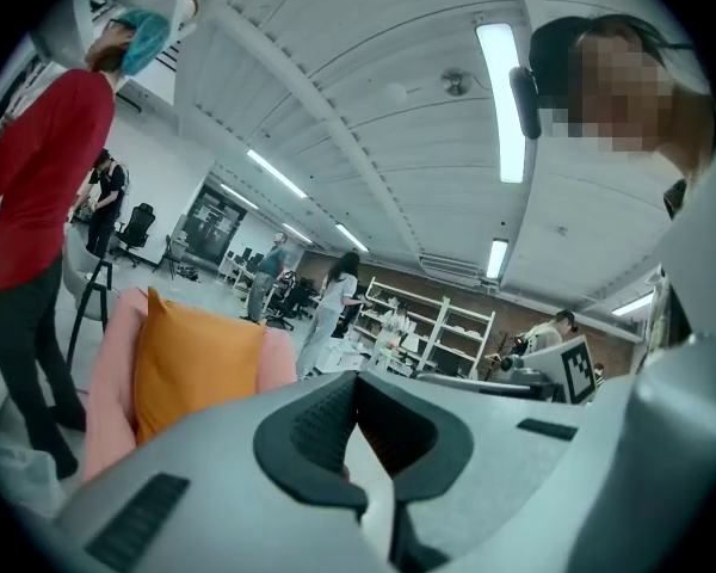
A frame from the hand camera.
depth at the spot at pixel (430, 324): 4.06 m.
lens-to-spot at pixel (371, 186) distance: 2.40 m.
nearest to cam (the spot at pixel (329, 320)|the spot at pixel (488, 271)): The spot at pixel (329, 320).
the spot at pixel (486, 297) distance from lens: 3.82 m.
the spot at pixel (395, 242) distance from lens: 4.41 m.
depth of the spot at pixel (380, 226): 3.90 m.
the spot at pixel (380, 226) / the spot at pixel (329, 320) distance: 2.69 m.
